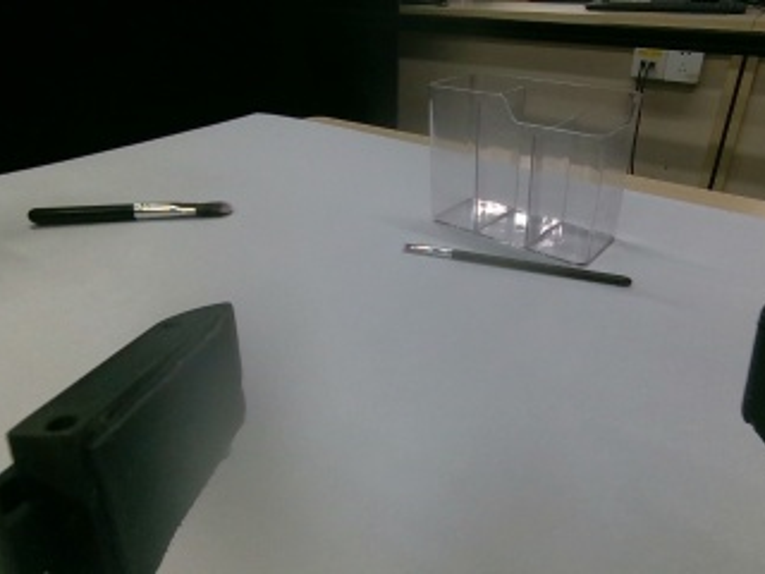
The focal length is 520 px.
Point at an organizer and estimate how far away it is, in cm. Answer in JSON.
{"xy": [529, 137], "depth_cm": 31.4}
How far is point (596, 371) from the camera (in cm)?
24.8
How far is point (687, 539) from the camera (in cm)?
17.4
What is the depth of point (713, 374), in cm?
24.6
